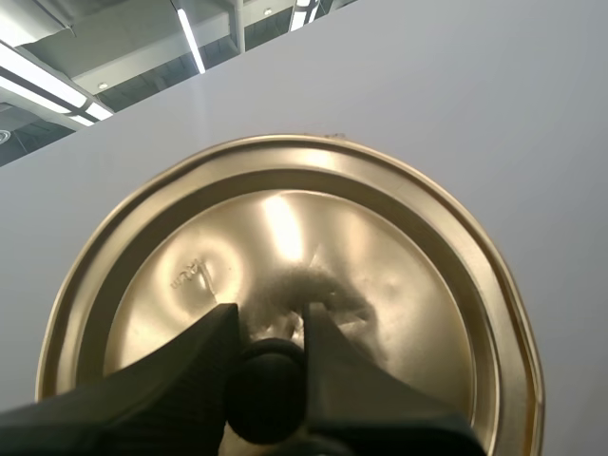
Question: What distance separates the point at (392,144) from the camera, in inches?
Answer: 10.6

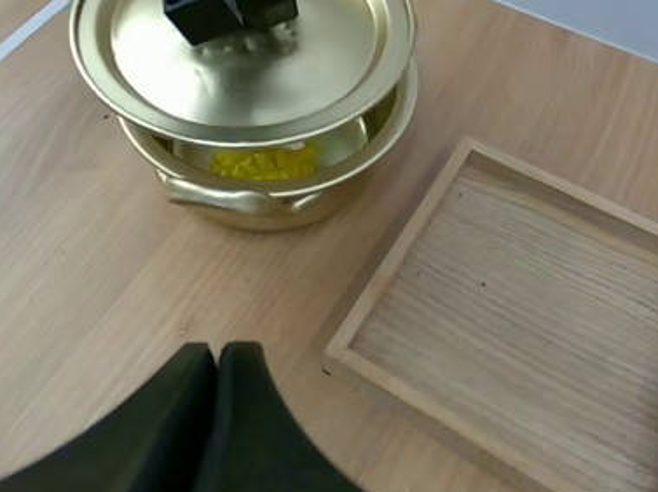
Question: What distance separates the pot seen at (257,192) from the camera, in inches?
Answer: 12.2

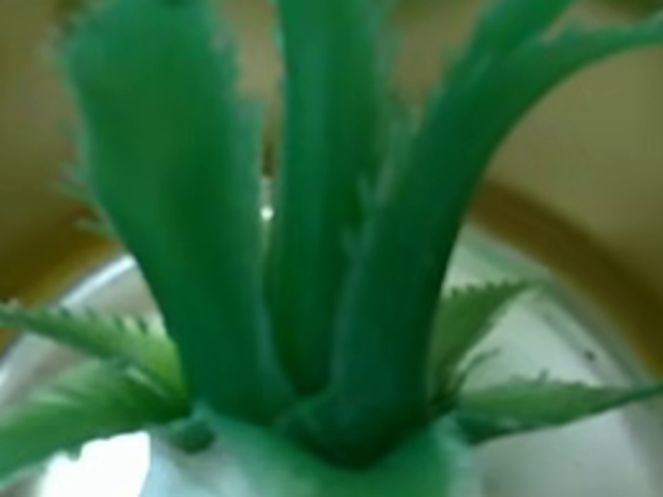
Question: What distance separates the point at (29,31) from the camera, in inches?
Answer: 4.4

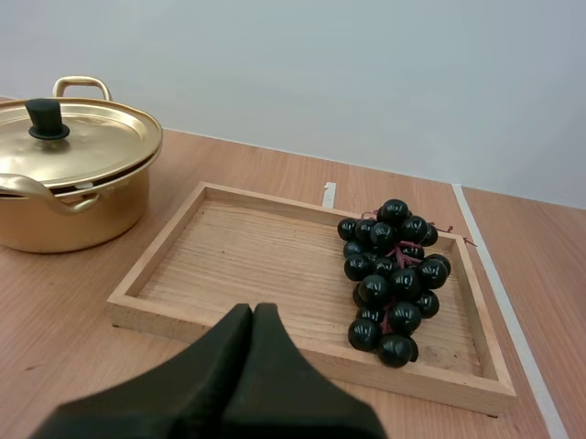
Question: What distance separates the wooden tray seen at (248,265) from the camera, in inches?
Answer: 11.4

